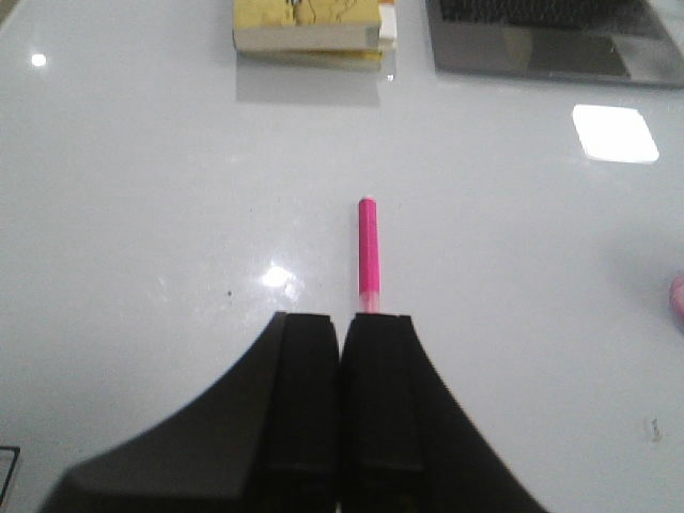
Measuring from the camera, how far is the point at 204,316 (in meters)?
0.38

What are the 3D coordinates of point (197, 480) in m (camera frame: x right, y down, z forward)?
(-0.017, 0.029, 0.062)

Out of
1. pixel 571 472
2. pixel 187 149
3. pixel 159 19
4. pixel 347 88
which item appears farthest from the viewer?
pixel 159 19

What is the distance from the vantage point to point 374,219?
43.4 cm

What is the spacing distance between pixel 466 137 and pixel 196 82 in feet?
0.91

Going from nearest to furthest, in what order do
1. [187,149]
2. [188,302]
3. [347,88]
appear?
1. [188,302]
2. [187,149]
3. [347,88]

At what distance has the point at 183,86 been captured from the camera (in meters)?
0.53

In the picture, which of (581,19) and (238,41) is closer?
(238,41)

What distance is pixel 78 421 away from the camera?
33.2cm

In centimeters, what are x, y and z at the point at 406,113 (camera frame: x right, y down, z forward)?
(6.5, -12.1, 53.2)

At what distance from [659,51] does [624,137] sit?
16.3cm

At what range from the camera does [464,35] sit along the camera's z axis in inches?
23.78

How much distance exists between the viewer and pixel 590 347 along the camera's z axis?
1.294 ft

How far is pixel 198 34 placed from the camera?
58.3cm

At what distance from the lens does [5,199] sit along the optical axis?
43.1 cm

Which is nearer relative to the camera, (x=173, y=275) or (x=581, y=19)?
(x=173, y=275)

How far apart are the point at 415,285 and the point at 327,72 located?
27.2cm

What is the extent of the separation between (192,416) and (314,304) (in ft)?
1.04

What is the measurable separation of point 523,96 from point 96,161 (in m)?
0.43

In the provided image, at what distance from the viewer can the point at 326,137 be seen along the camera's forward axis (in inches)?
19.80

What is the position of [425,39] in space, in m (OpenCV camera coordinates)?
(0.096, -0.225, 0.611)

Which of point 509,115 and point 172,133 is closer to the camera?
point 172,133
